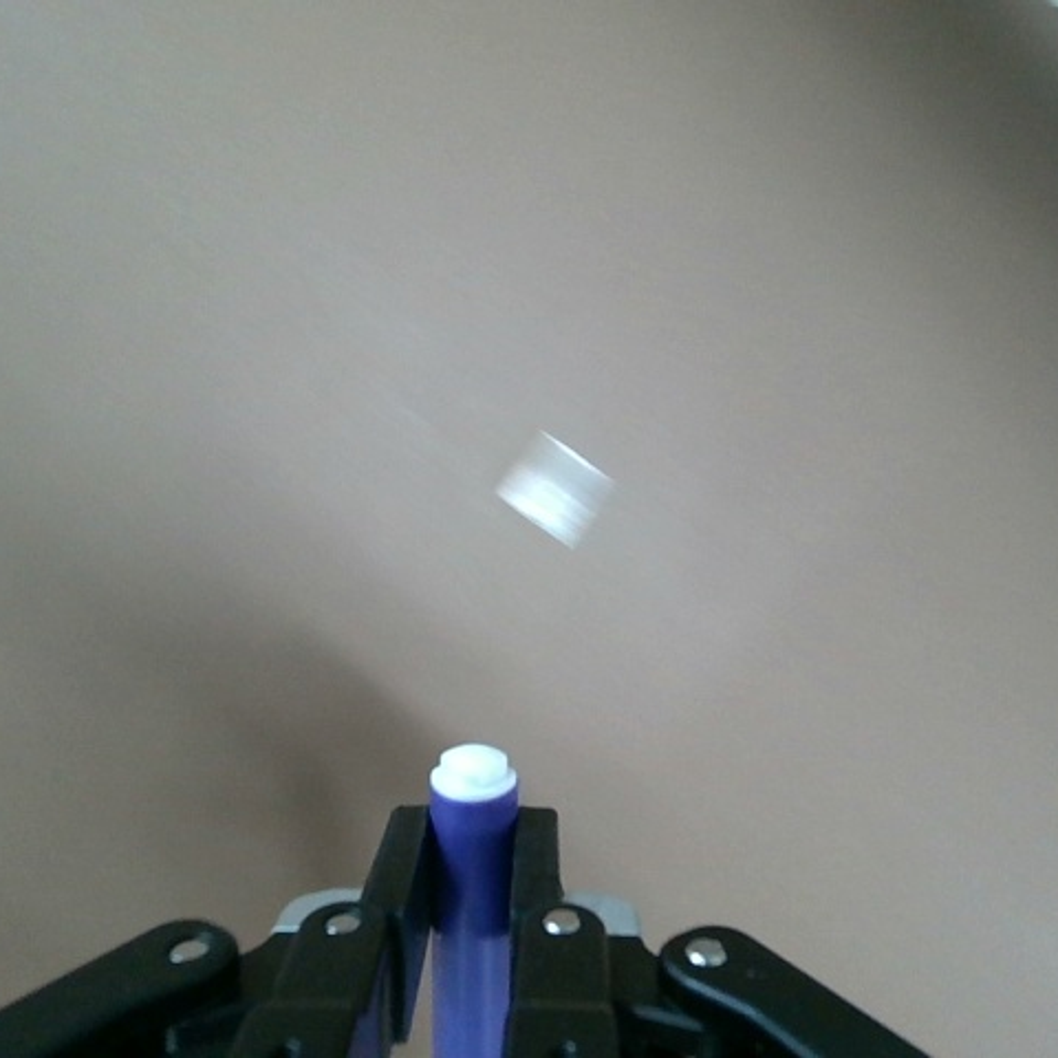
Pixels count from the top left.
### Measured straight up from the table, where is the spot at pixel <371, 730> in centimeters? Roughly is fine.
~0 cm.

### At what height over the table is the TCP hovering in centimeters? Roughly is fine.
~14 cm.

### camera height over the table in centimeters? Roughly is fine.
~31 cm.

